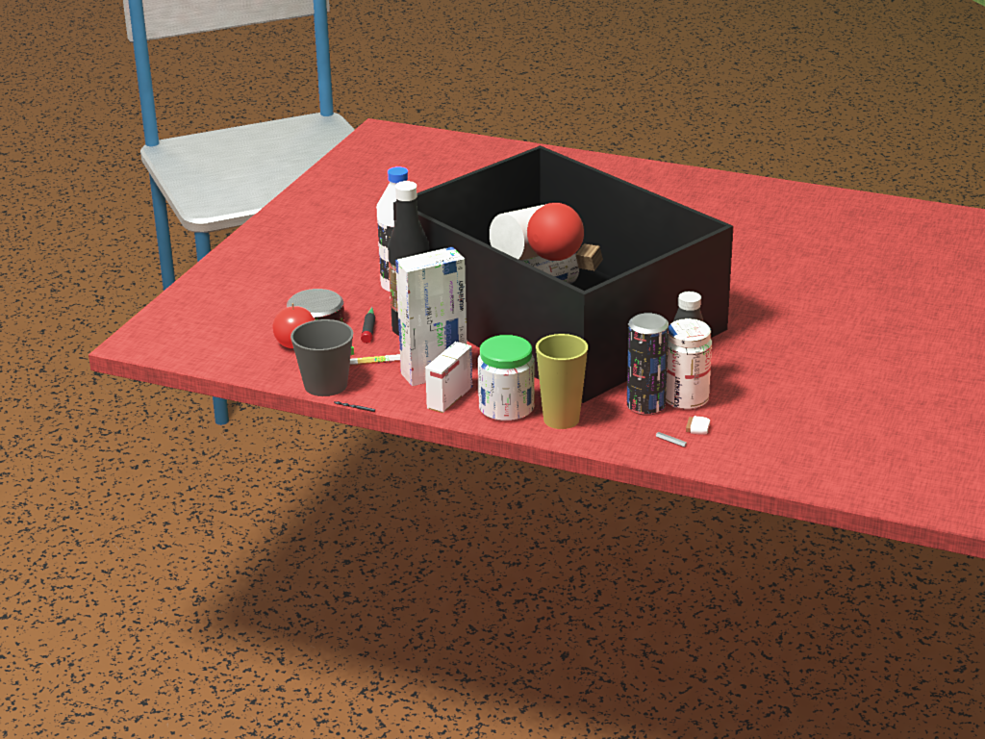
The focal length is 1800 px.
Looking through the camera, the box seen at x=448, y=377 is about 245 cm away.
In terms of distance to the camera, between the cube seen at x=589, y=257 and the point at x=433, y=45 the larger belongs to the point at x=433, y=45.
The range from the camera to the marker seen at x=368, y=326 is 264 cm.
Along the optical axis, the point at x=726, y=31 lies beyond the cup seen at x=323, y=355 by 311 cm.
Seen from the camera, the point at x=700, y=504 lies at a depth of 337 cm.
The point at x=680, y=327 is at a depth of 243 cm.
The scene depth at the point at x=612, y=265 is 278 cm.
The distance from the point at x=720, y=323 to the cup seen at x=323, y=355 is 59 cm.
